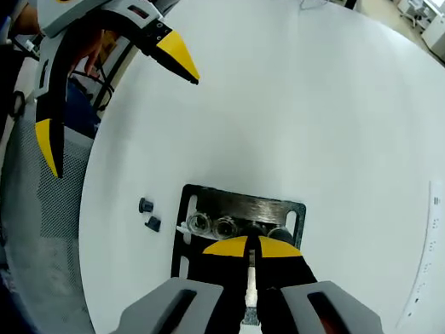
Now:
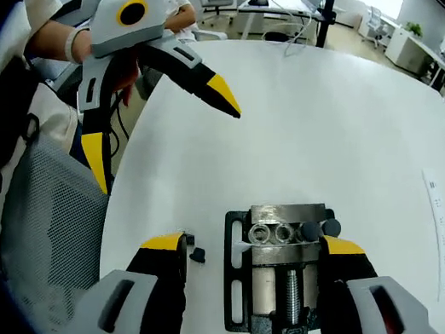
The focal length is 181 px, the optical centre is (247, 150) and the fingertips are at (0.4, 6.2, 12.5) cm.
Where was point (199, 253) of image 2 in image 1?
[154, 223]
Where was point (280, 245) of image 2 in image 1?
[218, 239]
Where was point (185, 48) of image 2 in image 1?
[141, 5]
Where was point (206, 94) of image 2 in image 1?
[160, 56]
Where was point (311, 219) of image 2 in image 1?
[268, 217]
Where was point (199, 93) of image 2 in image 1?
[154, 54]
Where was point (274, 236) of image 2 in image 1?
[214, 229]
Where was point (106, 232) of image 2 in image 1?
[85, 191]
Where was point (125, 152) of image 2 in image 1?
[106, 110]
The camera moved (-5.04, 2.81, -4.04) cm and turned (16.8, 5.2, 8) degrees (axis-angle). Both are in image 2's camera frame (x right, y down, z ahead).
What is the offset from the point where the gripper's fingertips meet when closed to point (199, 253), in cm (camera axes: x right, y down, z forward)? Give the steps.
In image 1: (154, 223)
Lens distortion: too large to triangulate
Depth ≈ 17.0 cm
Right of the camera ≈ -5.2 cm
Down from the camera ≈ 11.2 cm
Offset = (right, down, depth) - fingertips = (-5.2, 11.2, 17.0) - (0.4, 6.2, 12.5) = (-5.6, 5.0, 4.5) cm
Is that point where the fingertips would close? no
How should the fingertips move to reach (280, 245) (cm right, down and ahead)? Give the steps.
In image 1: (218, 239)
Lens distortion: large, but it mostly cancels out here
Corrected for the turn = (218, 239) rotated by (-16.8, -5.2, -8) degrees = (212, 327)
Shift in y = 327 - 245 = 82 px
Pixels from centre = 327 - 150 = 177 px
Depth = (focal length · move down - pixels from centre · move ahead) / shift = (181 · 2.81 - 177 · (-4.04)) / 82 = (508.61 - (-715.08)) / 82 = 1223.69 / 82 = 14.9 cm
Right of the camera ≈ 3.1 cm
Down from the camera ≈ 8.8 cm
Offset = (right, down, depth) - fingertips = (3.1, 8.8, 14.9) - (0.4, 6.2, 12.5) = (2.7, 2.6, 2.4) cm
Is that point where the fingertips would close? no
